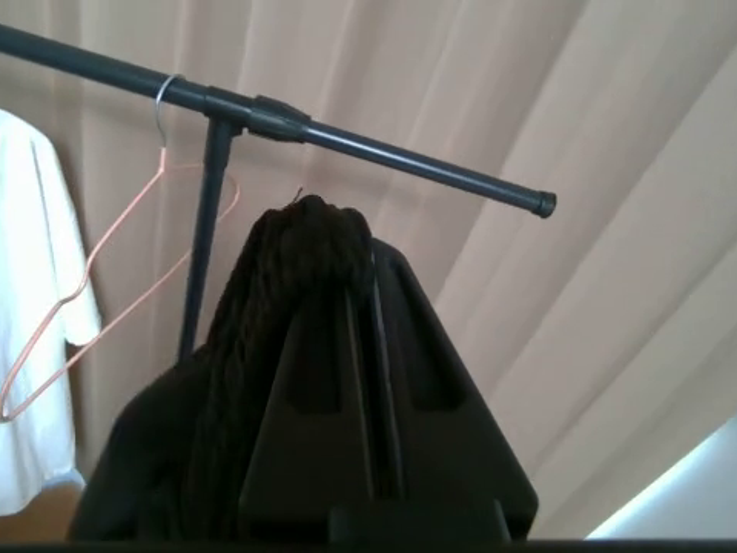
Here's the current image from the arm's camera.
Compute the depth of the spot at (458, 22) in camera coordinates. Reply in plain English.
63 cm.

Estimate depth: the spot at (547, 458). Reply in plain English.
112 cm or so.

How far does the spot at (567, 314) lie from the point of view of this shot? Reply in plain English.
About 88 cm.

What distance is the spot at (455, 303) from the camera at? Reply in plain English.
The spot at (455, 303) sits about 87 cm away.

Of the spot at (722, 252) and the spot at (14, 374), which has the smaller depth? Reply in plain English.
Pretty sure it's the spot at (14, 374).

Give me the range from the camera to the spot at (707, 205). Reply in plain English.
I'd estimate 76 cm.

